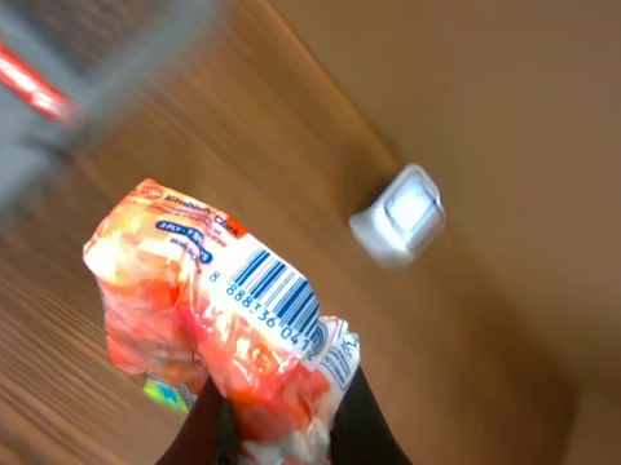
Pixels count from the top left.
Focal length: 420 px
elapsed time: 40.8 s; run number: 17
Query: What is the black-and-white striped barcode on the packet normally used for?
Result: It is scanned to identify a product, such as at a shop checkout.
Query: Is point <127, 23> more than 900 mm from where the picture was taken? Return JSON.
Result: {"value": false}
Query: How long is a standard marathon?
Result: A standard marathon is about 42.2 kilometres long.
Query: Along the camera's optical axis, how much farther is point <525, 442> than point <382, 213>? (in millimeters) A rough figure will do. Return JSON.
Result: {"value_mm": 242}
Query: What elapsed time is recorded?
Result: 40.8 s
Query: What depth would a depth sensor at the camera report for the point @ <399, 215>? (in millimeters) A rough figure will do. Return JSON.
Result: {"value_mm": 658}
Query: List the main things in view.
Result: Plastic packet, dark gripper, small shiny object, grey object, red item, brown surface
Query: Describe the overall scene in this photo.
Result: A crinkled orange and white plastic packet is at the dark gripper in the foreground, above a brown wooden-looking surface. A small shiny white or silver object sits farther back, and part of a grey object with something red is at the upper left. The background is blurry.
